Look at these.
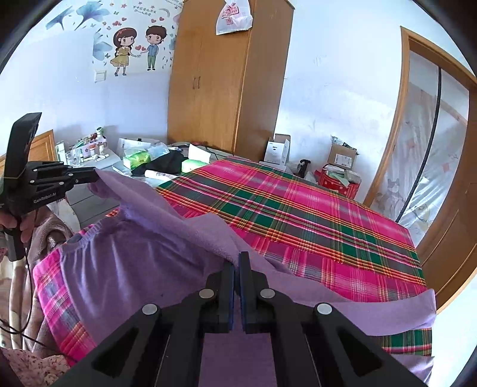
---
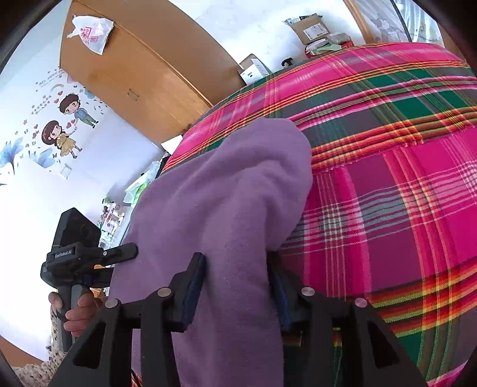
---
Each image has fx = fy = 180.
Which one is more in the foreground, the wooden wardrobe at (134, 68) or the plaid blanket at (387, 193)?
The plaid blanket is nearer.
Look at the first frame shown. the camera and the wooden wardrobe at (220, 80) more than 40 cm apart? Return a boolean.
true
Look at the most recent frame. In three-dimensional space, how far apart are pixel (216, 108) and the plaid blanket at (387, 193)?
45.4 cm
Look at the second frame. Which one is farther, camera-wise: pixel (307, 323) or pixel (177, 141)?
Probably pixel (177, 141).
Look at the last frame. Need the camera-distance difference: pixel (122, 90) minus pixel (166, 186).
Just about 71.0 cm.
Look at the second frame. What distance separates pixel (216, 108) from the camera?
Approximately 43.4 cm.
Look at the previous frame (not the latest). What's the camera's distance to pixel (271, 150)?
Maybe 146.5 cm.
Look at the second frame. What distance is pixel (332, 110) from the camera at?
16.7 cm.
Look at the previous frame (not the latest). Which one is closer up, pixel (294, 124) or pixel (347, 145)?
It's pixel (347, 145).
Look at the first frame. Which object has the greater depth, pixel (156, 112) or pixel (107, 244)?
Pixel (156, 112), I'd say.
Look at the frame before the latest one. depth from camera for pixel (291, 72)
Around 116.4 cm.
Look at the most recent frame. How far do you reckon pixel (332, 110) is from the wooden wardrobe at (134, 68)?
117.6 cm or so.
